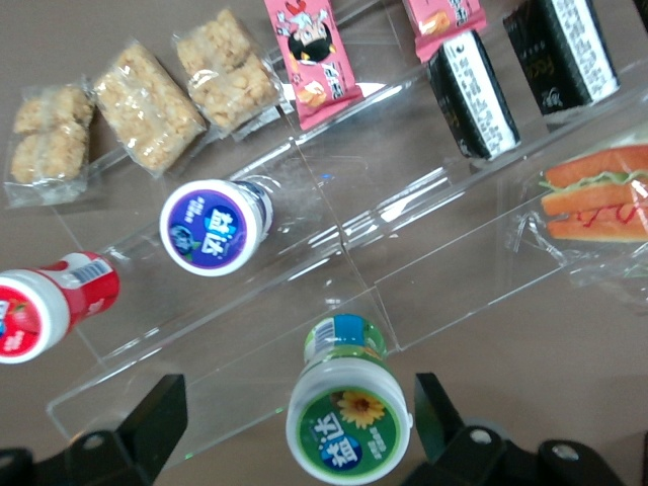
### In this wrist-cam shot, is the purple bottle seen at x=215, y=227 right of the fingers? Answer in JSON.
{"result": false}

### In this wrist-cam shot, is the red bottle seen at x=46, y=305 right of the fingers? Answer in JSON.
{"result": false}

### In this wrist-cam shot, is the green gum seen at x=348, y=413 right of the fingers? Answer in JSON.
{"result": true}

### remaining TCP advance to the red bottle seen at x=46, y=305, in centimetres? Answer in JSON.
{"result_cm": 7}

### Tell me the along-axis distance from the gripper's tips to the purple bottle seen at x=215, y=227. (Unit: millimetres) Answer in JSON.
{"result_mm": 70}

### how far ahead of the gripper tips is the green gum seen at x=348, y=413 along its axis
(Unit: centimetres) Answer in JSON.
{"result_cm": 1}

